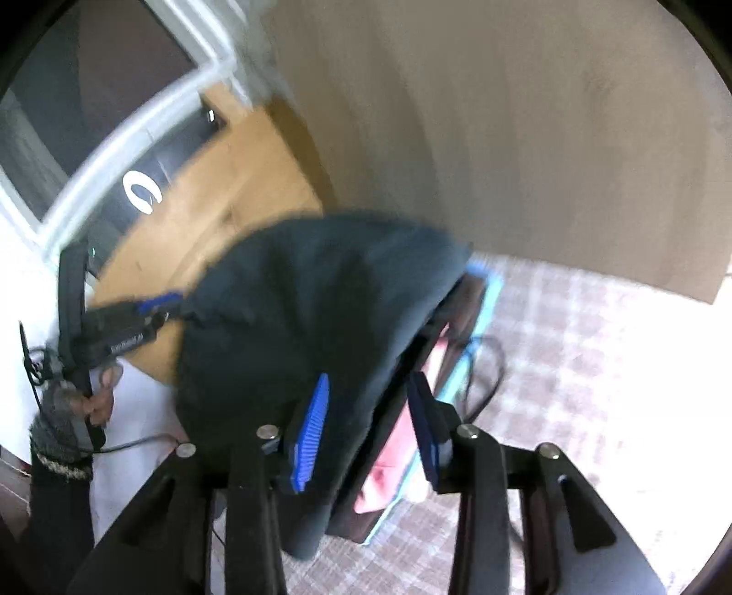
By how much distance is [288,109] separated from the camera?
34.4 cm

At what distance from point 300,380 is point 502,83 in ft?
0.944

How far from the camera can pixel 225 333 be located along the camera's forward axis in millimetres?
216

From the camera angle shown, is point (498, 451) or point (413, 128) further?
point (413, 128)

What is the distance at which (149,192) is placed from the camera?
0.279 m

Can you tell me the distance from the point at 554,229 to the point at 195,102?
511 mm

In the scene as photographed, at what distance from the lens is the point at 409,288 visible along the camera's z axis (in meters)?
0.165

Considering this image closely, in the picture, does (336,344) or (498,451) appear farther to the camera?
(336,344)

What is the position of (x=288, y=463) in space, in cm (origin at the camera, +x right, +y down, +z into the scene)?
(-2.1, 4.2, 6.5)

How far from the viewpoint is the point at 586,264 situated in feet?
0.789

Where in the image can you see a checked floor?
(571, 366)

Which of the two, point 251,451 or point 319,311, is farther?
point 319,311

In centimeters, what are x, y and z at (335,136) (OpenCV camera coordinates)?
(-4.1, -22.4, 32.4)

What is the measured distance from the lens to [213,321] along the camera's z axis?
0.742 ft

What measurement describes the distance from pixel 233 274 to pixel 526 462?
25.5 centimetres

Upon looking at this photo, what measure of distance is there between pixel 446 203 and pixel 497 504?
0.323m

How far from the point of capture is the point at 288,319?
19.6cm

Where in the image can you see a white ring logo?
[141, 190]

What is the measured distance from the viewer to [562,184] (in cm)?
20.2

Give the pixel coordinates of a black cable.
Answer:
[489,366]
